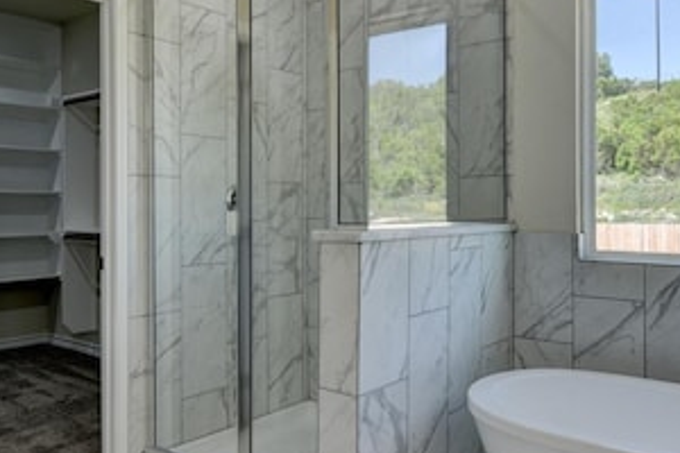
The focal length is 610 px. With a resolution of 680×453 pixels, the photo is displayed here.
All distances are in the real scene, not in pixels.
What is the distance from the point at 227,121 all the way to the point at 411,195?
3.09ft

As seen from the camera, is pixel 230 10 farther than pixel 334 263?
Yes

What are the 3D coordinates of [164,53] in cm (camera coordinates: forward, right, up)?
(281, -82, 81)

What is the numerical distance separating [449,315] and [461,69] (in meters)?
1.14

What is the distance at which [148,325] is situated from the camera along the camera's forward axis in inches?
112

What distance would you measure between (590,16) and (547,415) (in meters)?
1.72

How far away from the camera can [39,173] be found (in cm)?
506

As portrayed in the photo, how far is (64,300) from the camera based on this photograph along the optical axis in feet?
16.2

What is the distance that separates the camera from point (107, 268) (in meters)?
2.70

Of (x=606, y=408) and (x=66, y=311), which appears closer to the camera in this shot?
(x=606, y=408)

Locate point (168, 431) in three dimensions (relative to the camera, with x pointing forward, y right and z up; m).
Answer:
(2.87, -0.80, -0.95)

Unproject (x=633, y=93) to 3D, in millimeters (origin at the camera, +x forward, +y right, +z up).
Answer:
(2658, 1264, 577)

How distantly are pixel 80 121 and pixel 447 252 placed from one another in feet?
12.4

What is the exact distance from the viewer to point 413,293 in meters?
2.25

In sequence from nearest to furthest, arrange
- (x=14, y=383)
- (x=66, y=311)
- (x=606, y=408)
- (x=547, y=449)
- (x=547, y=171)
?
(x=547, y=449) → (x=606, y=408) → (x=547, y=171) → (x=14, y=383) → (x=66, y=311)

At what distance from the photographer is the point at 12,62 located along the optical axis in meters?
4.64

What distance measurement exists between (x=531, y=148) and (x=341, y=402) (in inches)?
59.5

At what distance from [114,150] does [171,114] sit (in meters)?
0.32

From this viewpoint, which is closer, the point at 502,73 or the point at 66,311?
the point at 502,73

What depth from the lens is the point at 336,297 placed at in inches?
81.1

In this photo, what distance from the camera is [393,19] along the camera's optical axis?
2476 mm

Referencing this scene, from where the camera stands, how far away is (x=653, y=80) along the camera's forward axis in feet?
8.57

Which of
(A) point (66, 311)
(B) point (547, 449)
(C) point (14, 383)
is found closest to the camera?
(B) point (547, 449)
